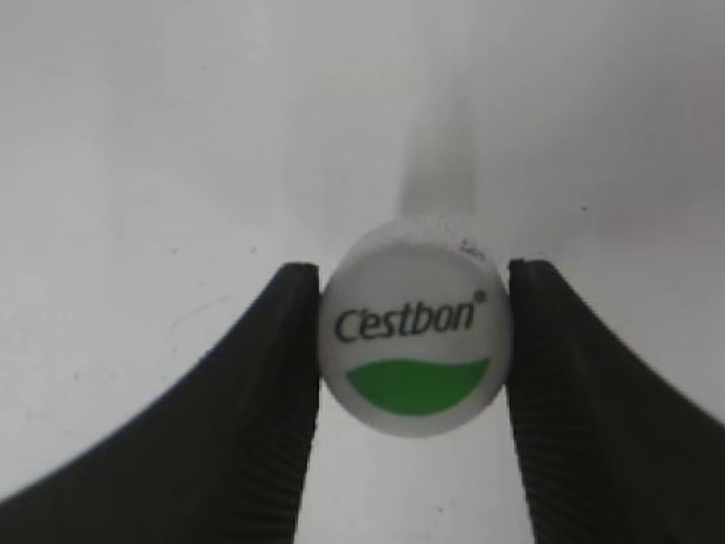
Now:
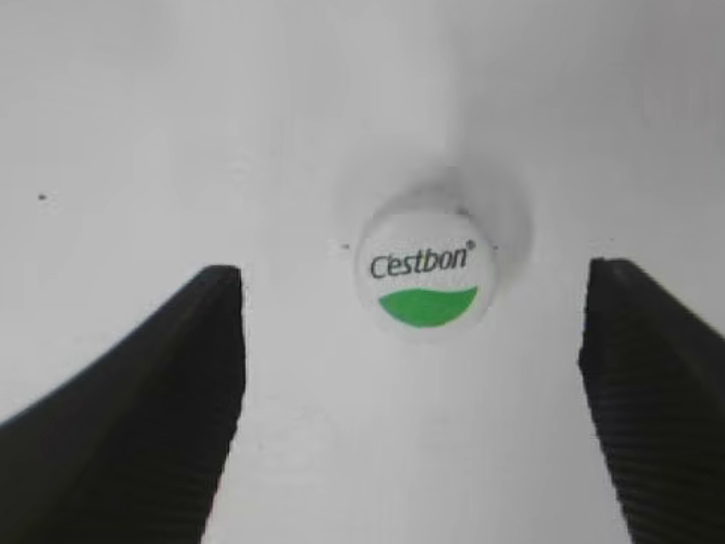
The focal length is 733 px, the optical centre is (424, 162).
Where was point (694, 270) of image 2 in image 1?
[719, 334]
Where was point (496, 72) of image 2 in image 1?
[499, 108]
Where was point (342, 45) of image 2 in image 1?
[323, 74]
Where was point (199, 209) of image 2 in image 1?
[157, 256]
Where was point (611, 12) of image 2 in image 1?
[631, 42]
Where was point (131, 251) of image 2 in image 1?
[77, 302]
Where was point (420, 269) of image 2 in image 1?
[406, 330]
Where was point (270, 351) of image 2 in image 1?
hidden
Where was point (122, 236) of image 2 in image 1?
[67, 285]
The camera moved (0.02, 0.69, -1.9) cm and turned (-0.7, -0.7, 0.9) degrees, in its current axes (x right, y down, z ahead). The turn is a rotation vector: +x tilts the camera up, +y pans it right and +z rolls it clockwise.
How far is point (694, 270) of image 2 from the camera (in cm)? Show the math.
Same point in image 1: (719, 334)
Lens distortion: small
With the camera's turn undone = (719, 334) rotated by (0.7, 0.7, -0.9) degrees = (731, 321)
Shift in y = 321 - 270 = 51 px
Pixels from centre = 321 - 162 = 159 px
Depth = (focal length * move down - pixels from centre * move ahead) / shift = (733 * 0.69 - 159 * (-1.9)) / 51 = (505.77 - (-302.1)) / 51 = 807.87 / 51 = 15.8 cm
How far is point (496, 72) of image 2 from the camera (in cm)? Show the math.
Same point in image 1: (499, 108)
Lens distortion: small
With the camera's turn undone = (499, 108) rotated by (0.7, 0.7, -0.9) degrees = (507, 98)
Shift in y = 98 - 72 = 26 px
Pixels from centre = 98 - 162 = -64 px
Depth = (focal length * move down - pixels from centre * move ahead) / shift = (733 * 0.69 - (-64) * (-1.9)) / 26 = (505.77 - 121.6) / 26 = 384.17 / 26 = 14.8 cm
